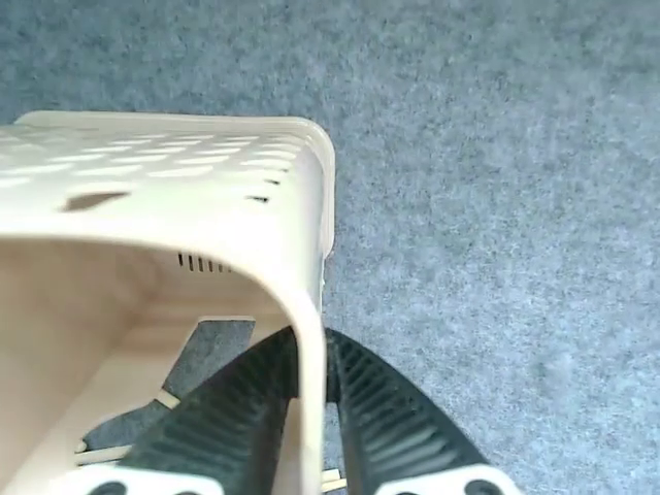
Camera distance of the point at x=502, y=90 in cm? 22.0
Looking at this photo, what's the depth of the point at x=503, y=52 in cm? 21.9
Can you tell how far the point at x=540, y=230 is from the camera in cm? 22.8
For this image, determine the depth of the point at x=469, y=95. [cm] 22.1
Estimate depth: the point at x=241, y=318. [cm] 21.8
